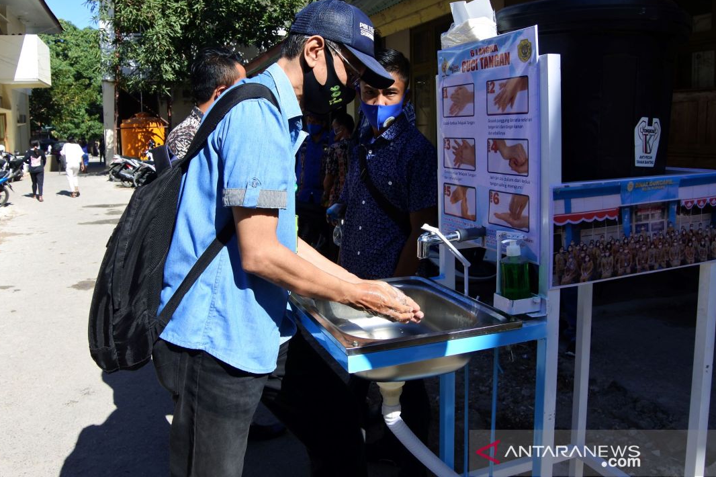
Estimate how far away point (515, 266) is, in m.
1.794
